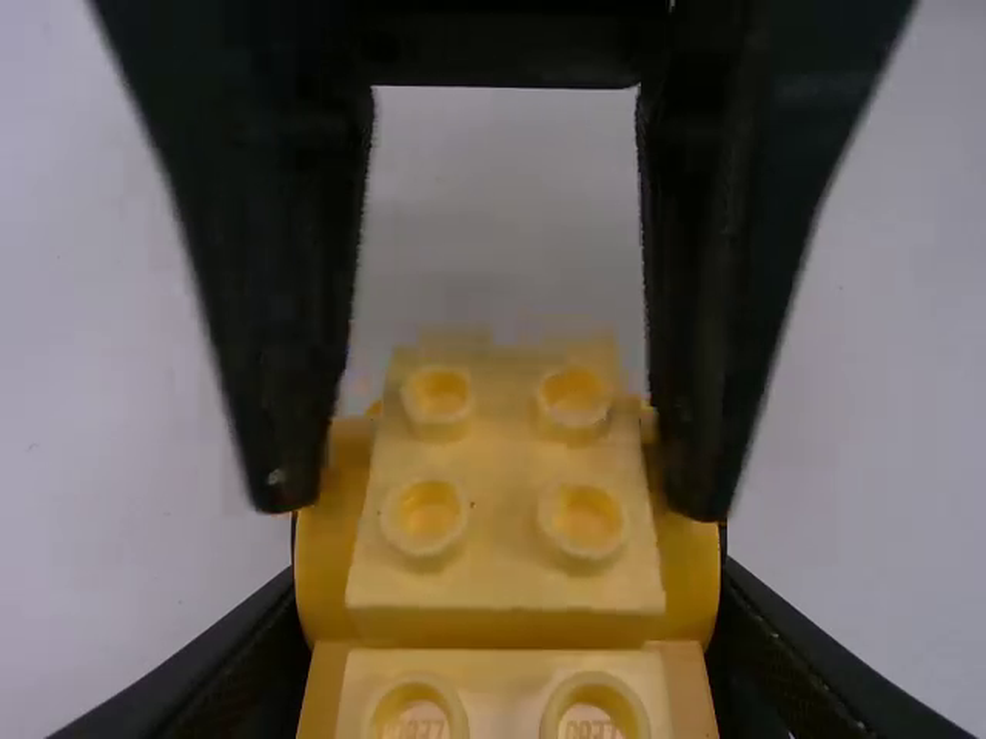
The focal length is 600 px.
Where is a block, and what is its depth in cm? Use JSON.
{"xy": [509, 535], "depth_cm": 6.6}
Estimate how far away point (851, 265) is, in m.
0.15
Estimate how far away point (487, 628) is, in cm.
6.2
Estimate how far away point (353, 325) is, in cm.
14.2
